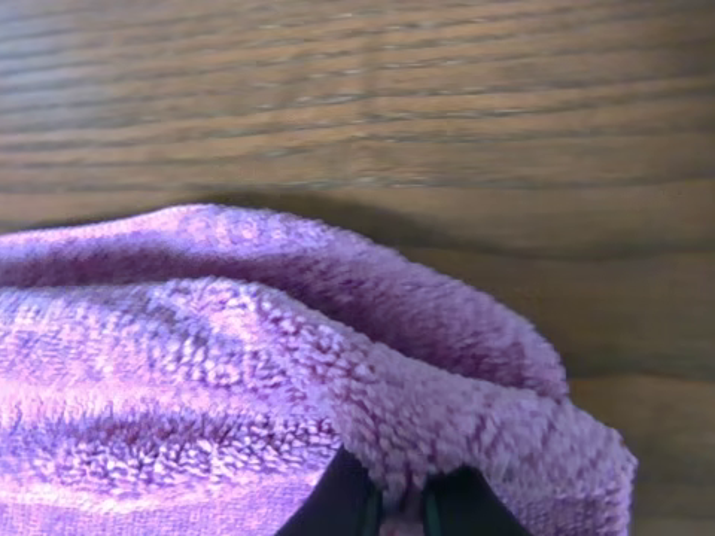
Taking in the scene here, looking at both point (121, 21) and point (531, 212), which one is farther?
point (121, 21)

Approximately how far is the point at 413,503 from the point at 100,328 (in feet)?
0.293

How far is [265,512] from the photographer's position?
112 mm

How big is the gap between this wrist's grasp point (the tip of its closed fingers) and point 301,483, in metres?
0.027

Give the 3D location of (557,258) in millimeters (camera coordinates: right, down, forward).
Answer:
(46, -2, 107)

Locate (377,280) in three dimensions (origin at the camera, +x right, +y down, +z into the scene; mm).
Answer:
(5, 3, 108)

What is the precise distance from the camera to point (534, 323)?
10.6 centimetres

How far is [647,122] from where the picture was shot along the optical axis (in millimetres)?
105

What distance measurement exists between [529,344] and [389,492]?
0.147 feet

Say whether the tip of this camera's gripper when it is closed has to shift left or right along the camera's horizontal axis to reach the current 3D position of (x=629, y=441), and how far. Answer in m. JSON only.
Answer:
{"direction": "right", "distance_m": 0.050}

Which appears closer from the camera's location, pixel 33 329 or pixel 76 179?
pixel 33 329

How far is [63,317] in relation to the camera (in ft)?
0.414

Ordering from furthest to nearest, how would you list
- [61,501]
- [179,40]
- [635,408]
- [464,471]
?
1. [179,40]
2. [61,501]
3. [635,408]
4. [464,471]

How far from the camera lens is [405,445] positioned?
0.071 meters

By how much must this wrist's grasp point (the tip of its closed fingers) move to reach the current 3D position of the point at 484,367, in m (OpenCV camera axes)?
(0.019, -0.014, 0.004)

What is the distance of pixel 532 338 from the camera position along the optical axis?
99 mm

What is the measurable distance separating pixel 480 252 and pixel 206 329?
0.216ft

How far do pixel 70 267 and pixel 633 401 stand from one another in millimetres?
148

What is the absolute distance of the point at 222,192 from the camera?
0.446 feet

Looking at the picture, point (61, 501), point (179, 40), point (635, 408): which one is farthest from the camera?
point (179, 40)

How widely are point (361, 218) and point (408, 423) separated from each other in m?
0.061

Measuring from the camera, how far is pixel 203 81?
0.143 metres

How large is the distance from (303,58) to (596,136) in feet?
0.262

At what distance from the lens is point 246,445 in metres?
0.111

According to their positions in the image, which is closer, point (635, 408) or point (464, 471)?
point (464, 471)

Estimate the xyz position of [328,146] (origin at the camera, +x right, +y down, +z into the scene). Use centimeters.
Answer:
(-0.7, -3.2, 12.8)

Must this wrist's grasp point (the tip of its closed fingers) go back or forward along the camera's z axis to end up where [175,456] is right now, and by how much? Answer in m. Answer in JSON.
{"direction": "forward", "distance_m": 0.021}
